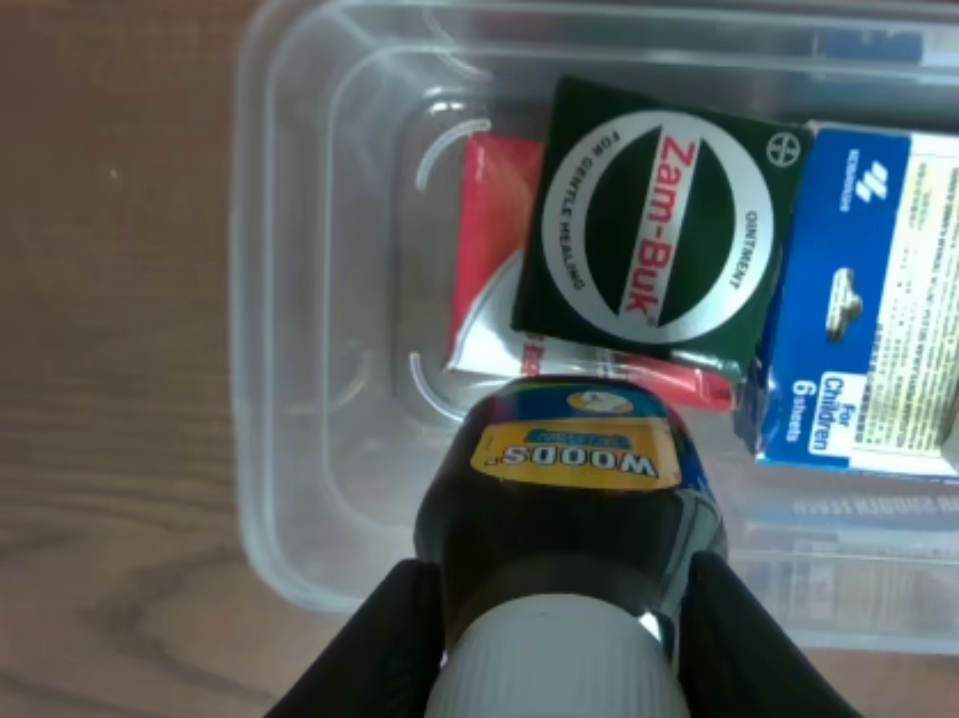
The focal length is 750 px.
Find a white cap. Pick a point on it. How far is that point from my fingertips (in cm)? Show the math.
Where the fingertips would meet: at (530, 598), depth ≈ 9.5 cm
White cap: at (556, 677), depth ≈ 7.3 cm
Forward = object depth - fingertip depth = 7.3 - 9.5 = -2.2 cm
Right of the fingertips ≈ 0.3 cm
Down from the fingertips ≈ 0.0 cm
Total distance = √(forward² + right² + down²) = √((-2.2)² + 0.3² + 0.0²) = 2.2 cm
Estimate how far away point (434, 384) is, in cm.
25.3
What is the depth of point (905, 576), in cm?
25.3
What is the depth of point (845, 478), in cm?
24.7
